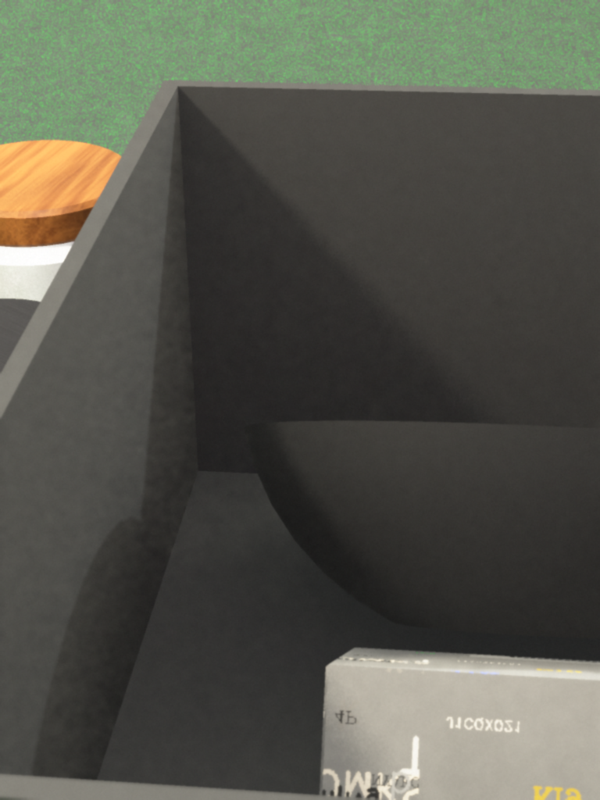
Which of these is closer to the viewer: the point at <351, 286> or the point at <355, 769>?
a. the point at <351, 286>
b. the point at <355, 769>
b
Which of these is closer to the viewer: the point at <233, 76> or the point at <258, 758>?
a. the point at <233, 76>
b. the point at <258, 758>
b
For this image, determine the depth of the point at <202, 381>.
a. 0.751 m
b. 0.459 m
a
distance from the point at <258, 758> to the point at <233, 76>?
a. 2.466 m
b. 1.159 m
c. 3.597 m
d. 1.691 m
c
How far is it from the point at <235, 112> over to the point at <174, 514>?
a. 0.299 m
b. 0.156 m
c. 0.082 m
b
